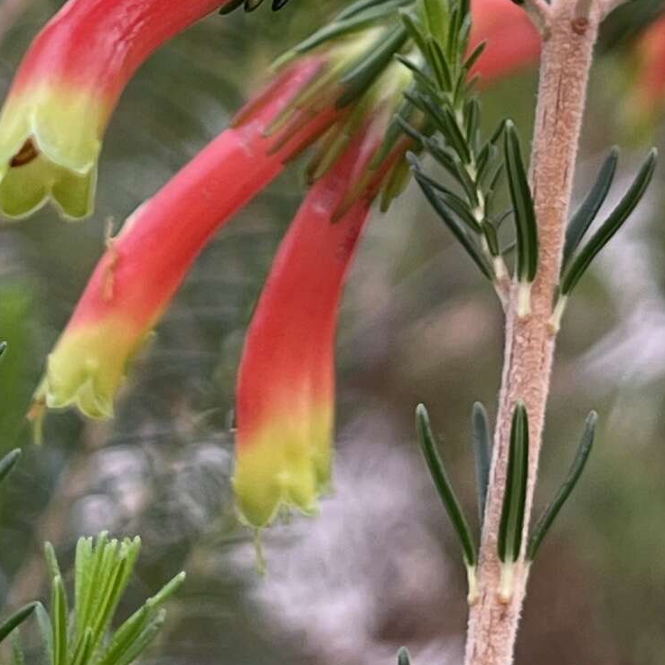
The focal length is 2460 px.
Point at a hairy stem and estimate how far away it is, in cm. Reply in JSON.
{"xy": [553, 208], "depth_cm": 14.0}
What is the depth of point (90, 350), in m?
0.152
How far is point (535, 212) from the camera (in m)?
0.139
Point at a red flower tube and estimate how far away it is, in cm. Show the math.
Location: (301, 342)
Edge pixels: (257, 524), (375, 117)
Apparent size = sqrt((375 - 257)**2 + (524 - 117)**2) = 424 px
True size ~ 2.6 cm
Distance from the camera = focal length * true size / apparent size = 2460 * 2.6 / 424 = 15.1 cm
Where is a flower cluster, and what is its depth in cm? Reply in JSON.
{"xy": [83, 61], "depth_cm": 14.0}
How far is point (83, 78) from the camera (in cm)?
14.0
